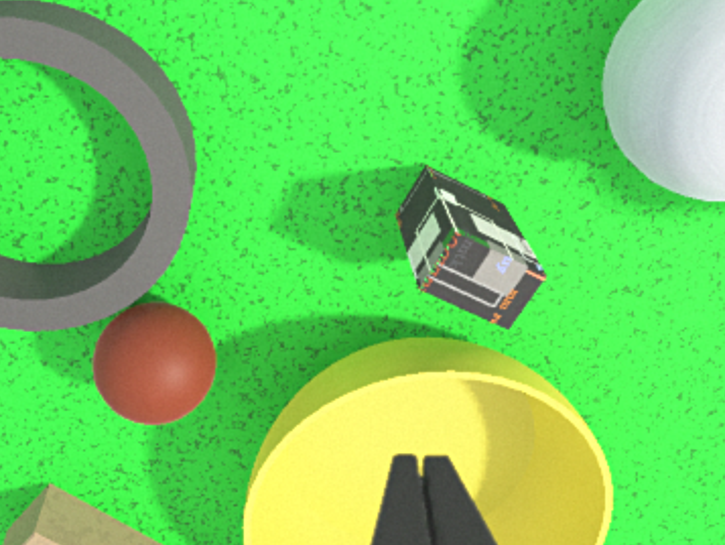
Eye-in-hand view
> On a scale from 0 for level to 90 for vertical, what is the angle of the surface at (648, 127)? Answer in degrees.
about 62°
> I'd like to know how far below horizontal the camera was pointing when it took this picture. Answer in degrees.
about 61°
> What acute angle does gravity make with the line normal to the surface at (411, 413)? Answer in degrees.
about 0°
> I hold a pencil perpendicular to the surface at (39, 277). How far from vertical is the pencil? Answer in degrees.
about 90°
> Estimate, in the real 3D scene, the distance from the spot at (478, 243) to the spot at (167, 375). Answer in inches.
about 4.1 inches
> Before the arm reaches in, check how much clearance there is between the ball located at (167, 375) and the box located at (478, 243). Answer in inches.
about 2.8 inches
